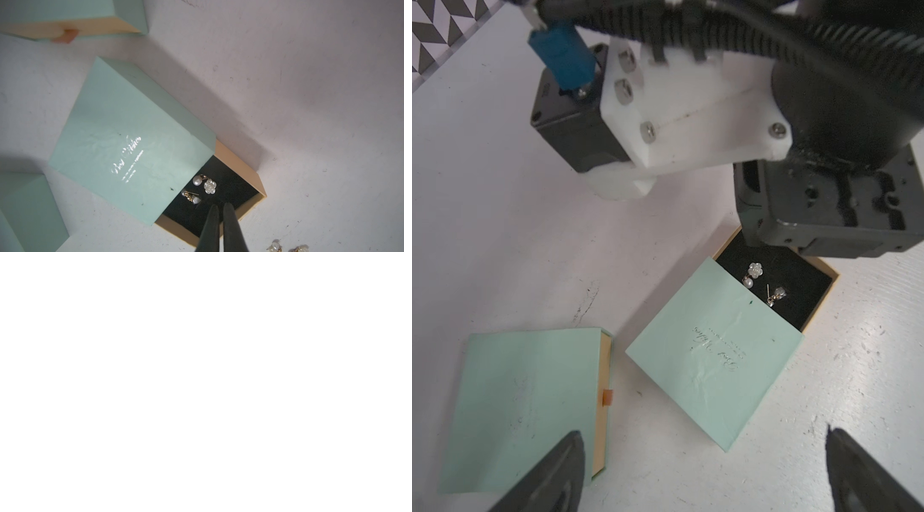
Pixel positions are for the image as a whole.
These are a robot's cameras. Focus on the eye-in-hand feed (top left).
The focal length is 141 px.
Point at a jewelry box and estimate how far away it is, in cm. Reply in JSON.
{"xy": [131, 135], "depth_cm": 9.8}
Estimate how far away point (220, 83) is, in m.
0.12
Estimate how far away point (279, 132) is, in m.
0.14
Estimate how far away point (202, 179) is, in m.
0.14
